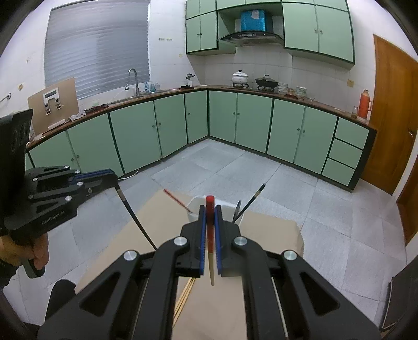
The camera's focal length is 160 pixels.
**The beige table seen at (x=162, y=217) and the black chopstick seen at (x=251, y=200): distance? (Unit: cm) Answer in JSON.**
{"result_cm": 32.8}

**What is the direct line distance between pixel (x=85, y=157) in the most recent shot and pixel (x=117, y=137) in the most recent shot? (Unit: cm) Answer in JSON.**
{"result_cm": 38.2}

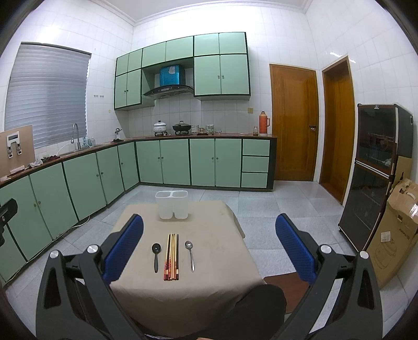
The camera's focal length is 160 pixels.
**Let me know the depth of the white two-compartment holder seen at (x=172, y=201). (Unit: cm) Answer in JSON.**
{"result_cm": 72.2}

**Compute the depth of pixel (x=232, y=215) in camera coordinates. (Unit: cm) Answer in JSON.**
{"result_cm": 83.0}

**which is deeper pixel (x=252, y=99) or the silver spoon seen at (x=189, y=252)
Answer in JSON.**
{"result": "pixel (x=252, y=99)"}

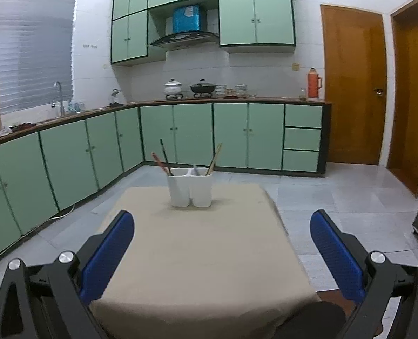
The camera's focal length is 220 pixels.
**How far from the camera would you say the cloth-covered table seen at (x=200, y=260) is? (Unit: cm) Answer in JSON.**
{"result_cm": 50.3}

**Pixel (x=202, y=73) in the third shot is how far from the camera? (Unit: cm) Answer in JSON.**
{"result_cm": 258.6}

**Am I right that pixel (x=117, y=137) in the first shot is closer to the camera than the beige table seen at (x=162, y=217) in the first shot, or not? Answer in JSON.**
{"result": false}

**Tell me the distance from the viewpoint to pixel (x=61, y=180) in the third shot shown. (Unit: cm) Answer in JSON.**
{"result_cm": 150.2}

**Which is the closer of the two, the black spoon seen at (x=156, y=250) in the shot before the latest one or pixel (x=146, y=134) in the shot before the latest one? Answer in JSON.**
{"result": "black spoon seen at (x=156, y=250) in the shot before the latest one"}

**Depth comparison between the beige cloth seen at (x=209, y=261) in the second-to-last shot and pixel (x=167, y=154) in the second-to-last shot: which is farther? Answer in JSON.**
{"result": "pixel (x=167, y=154) in the second-to-last shot"}

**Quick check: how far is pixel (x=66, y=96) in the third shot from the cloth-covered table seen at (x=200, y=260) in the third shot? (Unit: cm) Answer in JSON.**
{"result_cm": 237.0}

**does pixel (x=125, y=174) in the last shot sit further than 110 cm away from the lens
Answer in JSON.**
{"result": true}

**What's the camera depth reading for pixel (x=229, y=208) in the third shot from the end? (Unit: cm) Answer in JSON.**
{"result_cm": 43.6}

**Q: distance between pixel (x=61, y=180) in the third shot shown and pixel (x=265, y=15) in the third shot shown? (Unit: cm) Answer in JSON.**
{"result_cm": 244.1}

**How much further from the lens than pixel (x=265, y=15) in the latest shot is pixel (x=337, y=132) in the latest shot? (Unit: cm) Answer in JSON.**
{"result_cm": 58.9}

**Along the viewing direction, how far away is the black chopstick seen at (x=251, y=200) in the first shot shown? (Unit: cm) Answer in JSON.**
{"result_cm": 39.9}

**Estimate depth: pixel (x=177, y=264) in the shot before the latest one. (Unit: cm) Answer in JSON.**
{"result_cm": 46.8}

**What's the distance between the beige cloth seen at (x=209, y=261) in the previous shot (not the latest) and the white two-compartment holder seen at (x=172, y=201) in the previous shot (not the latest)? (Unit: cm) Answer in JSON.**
{"result_cm": 33.9}

